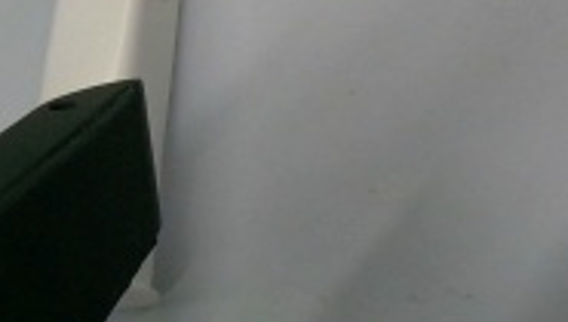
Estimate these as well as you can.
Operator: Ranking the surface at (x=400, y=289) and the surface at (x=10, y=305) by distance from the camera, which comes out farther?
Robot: the surface at (x=400, y=289)
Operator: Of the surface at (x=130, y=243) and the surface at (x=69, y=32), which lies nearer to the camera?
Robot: the surface at (x=130, y=243)
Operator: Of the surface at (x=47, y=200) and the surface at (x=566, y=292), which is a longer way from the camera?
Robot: the surface at (x=566, y=292)
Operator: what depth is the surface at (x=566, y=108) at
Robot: 0.132 m
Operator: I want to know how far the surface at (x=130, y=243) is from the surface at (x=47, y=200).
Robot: 0.018 m
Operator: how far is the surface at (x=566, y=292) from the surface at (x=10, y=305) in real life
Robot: 0.095 m
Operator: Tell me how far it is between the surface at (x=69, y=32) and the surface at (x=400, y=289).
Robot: 0.085 m
